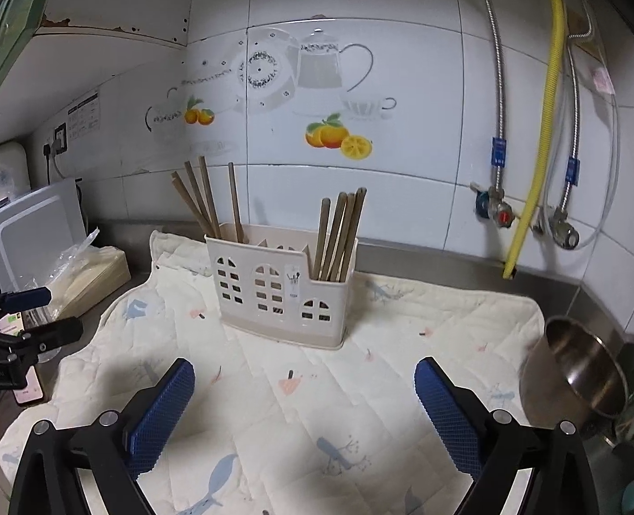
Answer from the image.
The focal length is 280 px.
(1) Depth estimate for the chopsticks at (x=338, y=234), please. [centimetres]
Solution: About 25.0 centimetres
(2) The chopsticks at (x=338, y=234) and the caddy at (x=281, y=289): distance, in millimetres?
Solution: About 108 millimetres
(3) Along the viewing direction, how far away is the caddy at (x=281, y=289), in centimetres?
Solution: About 31.8 centimetres
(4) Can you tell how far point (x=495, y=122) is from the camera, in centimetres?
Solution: About 29.5 centimetres
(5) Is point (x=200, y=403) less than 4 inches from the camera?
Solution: Nope
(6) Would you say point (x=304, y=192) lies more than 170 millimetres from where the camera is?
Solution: Yep
